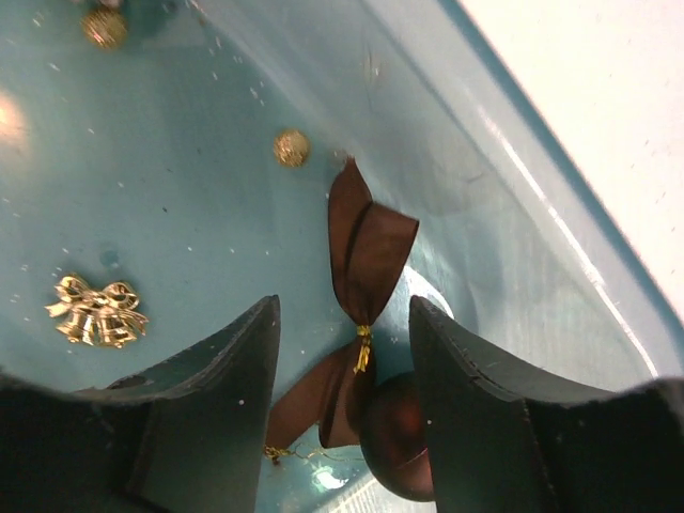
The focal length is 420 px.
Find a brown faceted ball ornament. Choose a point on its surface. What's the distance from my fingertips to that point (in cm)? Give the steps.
Where the fingertips would meet: at (343, 306), depth: about 14.9 cm
Brown faceted ball ornament: at (291, 144), depth: about 16.0 cm
Forward = object depth - fingertip depth = 16.0 - 14.9 = 1.1 cm
Right of the fingertips: about -2.0 cm
Down from the fingertips: about -6.0 cm
Total distance = sqrt(forward^2 + right^2 + down^2) = sqrt(1.1^2 + (-2.0)^2 + (-6.0)^2) = 6.4 cm
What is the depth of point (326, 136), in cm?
16.1
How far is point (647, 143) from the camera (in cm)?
17.2
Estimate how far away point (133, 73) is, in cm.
15.2
